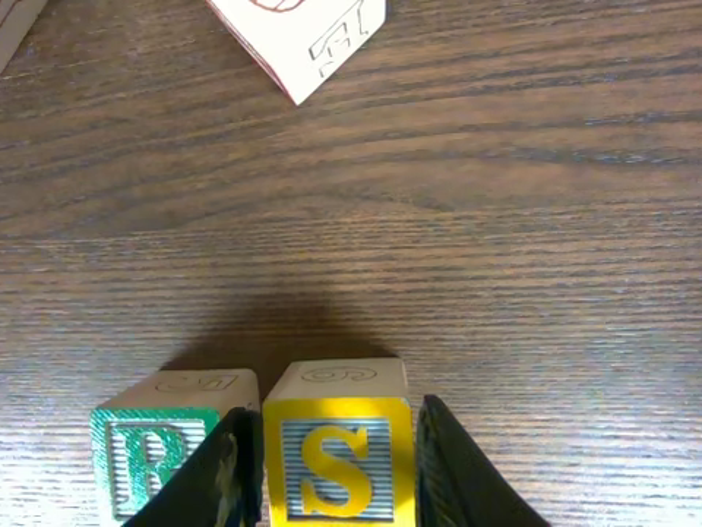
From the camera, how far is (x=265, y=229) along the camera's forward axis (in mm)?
128

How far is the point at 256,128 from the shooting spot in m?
0.127

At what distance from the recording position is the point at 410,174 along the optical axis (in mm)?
124

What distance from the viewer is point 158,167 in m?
0.129

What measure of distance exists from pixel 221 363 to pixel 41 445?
0.205 ft

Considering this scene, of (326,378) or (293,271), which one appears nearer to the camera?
(326,378)

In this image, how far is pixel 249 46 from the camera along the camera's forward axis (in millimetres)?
101

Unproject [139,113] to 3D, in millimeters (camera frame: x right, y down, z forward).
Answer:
(-59, -42, 129)

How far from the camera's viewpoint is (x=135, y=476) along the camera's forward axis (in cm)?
10.0

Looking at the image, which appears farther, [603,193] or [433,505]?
[603,193]

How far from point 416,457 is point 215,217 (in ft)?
0.261

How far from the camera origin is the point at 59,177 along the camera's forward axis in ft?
0.431

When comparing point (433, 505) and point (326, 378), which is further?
point (326, 378)

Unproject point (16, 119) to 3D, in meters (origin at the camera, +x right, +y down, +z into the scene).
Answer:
(-0.097, -0.042, 0.131)

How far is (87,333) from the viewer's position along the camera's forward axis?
133 millimetres

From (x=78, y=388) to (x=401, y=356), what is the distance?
94 mm

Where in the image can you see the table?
[439, 220]

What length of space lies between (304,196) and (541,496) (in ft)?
0.328
